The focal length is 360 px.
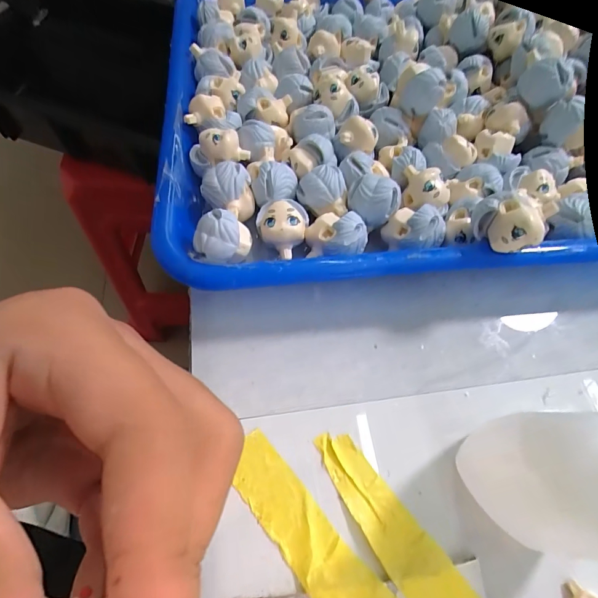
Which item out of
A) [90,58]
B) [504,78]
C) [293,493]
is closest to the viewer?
[293,493]

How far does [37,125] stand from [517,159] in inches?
24.43

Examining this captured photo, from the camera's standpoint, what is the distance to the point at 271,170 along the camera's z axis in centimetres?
17.1

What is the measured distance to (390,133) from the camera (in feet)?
0.65

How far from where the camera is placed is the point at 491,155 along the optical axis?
0.628 feet

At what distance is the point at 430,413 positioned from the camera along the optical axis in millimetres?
156

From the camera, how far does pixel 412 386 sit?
16.1 centimetres

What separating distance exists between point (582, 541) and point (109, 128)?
57.7cm

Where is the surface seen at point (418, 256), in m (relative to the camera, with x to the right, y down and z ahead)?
(0.050, -0.018, 0.154)

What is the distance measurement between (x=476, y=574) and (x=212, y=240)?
156 millimetres

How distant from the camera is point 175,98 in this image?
7.85 inches

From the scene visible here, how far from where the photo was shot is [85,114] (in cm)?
46.8

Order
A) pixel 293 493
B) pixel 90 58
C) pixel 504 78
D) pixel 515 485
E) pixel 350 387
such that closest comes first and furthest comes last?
pixel 515 485, pixel 293 493, pixel 350 387, pixel 504 78, pixel 90 58

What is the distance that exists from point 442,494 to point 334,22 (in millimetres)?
275

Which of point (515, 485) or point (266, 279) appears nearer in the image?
point (515, 485)

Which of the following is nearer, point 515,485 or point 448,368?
point 515,485

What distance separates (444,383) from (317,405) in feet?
0.19

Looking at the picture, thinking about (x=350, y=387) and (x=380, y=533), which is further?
(x=350, y=387)

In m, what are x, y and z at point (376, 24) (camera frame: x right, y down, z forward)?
(0.050, -0.179, 0.237)

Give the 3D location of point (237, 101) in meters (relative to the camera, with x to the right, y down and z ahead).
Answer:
(-0.034, -0.109, 0.201)

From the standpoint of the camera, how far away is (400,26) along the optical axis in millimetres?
227

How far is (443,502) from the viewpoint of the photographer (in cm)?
14.0

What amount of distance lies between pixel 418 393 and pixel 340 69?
190 mm
